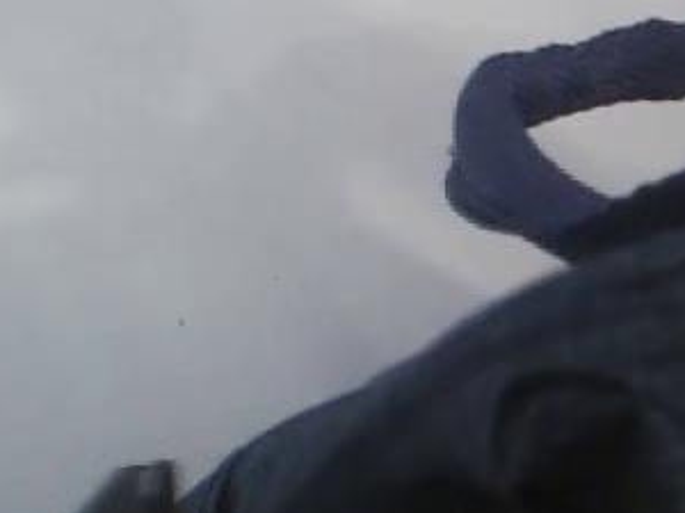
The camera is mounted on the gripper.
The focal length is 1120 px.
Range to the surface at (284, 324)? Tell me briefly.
I'd say 31.5 cm.

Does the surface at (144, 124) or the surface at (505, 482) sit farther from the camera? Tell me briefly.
My answer is the surface at (144, 124).

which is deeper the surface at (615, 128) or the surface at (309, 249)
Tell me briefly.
The farther one is the surface at (615, 128).

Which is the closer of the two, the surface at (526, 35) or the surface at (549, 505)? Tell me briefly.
The surface at (549, 505) is closer.

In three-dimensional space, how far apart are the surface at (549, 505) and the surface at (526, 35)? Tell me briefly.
Around 34.1 cm, point to point.

